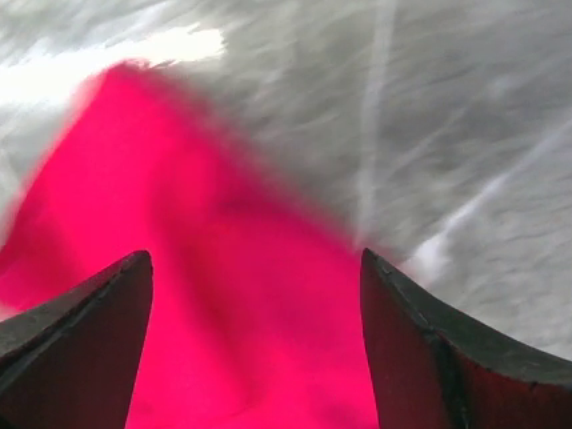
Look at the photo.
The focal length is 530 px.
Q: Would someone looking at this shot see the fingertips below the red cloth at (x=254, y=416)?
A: Nope.
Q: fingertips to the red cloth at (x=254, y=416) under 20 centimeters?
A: Yep.
